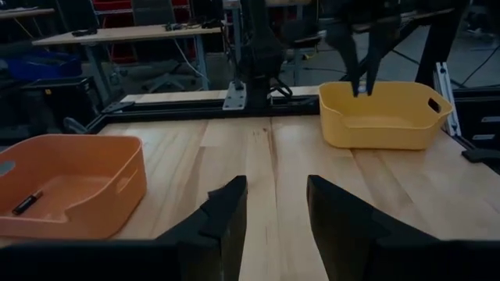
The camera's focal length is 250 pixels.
Which way is the orange bin @ (71, 183) from the fingertips, left or right, and how far? (Unit: cm)
Answer: 30.7 cm to the left.
how far forward along the gripper's pointing direction is the orange bin @ (71, 183) relative to the finger tips
(Unit: cm)
Answer: Roughly 26.6 cm.
what is distance of the dark battery @ (25, 204) to the camera
(Unit: cm)
Answer: Roughly 36.4 cm.
Tell me the horizontal and vertical moves to align the end effector with the dark battery @ (25, 204). (Unit: cm)
Answer: 34.1 cm to the left, 15.3 cm down.
